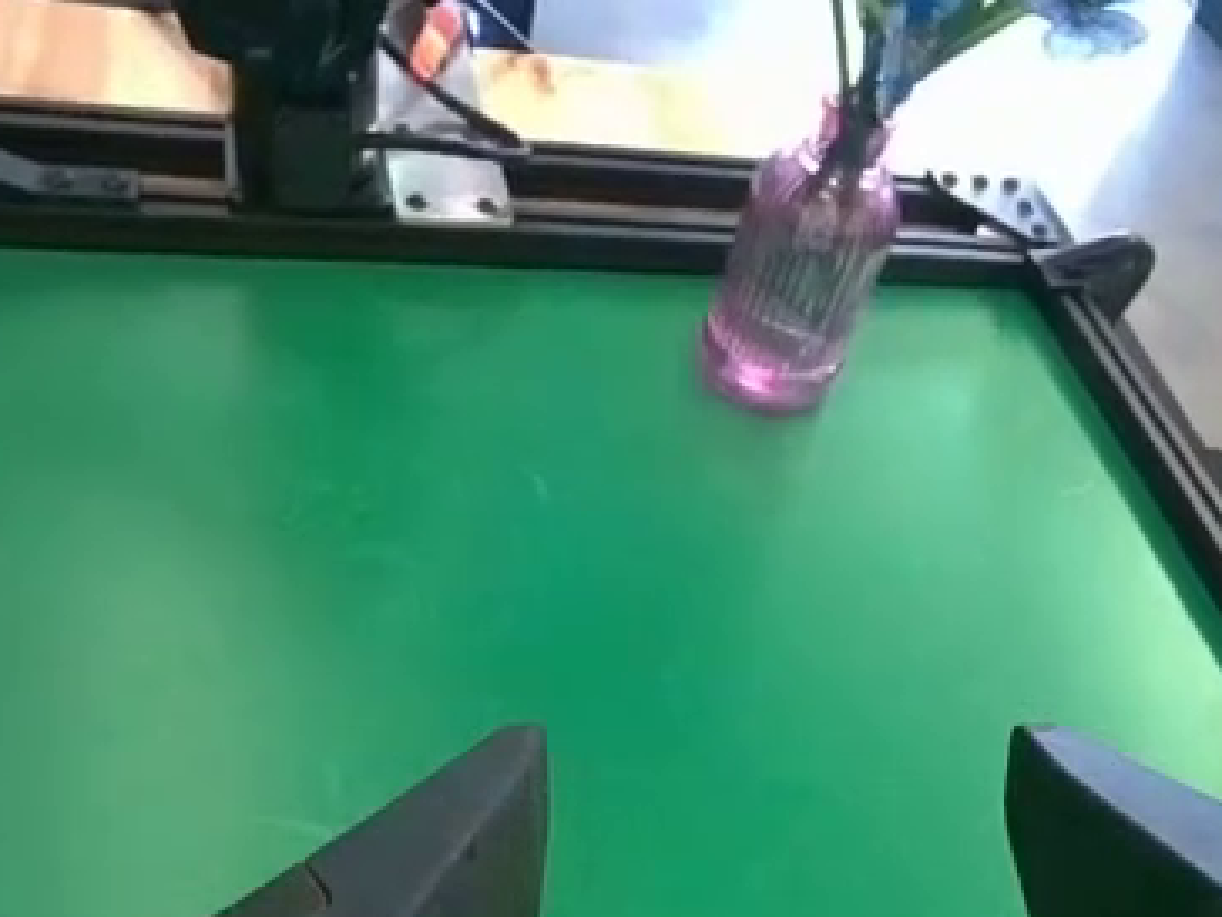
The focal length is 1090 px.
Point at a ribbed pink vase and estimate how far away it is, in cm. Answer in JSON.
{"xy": [817, 223], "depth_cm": 41.2}
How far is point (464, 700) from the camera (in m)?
0.354
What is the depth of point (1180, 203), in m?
2.528
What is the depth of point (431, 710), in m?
0.349
